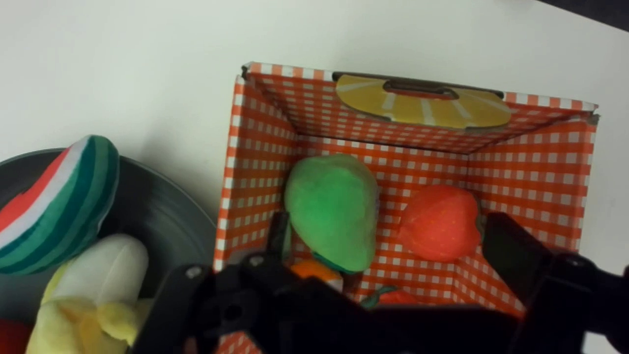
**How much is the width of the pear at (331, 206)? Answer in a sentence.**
The physical width of the pear at (331, 206) comes out to 6.0 cm.

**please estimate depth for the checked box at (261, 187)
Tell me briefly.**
The depth of the checked box at (261, 187) is 21.8 cm.

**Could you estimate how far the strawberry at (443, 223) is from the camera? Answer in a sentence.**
The picture puts the strawberry at (443, 223) at a depth of 22.1 cm.

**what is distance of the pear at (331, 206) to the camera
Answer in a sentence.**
From the viewpoint of this photo, the pear at (331, 206) is 21.7 cm away.

